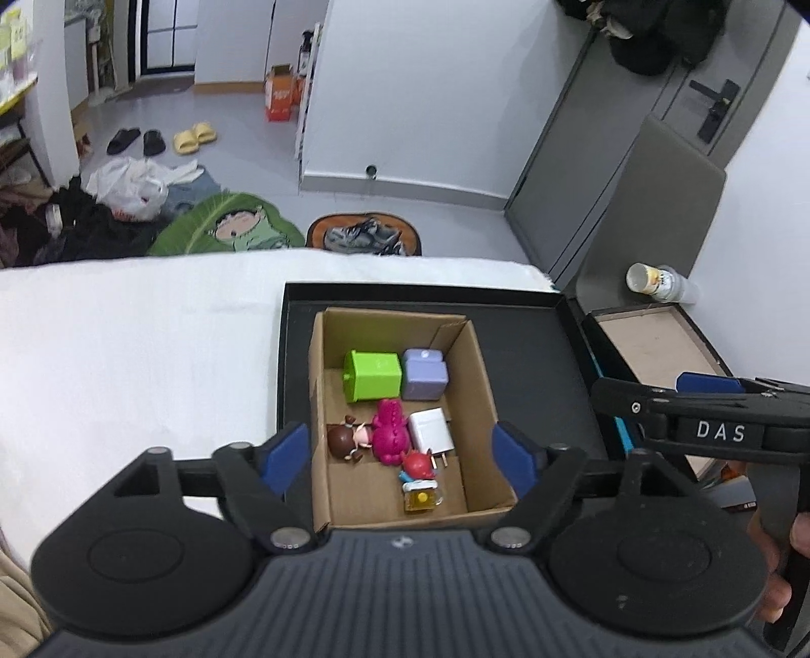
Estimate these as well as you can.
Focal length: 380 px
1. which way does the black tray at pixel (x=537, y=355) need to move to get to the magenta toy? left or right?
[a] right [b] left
b
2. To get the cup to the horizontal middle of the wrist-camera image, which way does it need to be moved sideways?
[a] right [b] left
b
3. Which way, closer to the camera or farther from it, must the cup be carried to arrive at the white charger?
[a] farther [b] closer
b
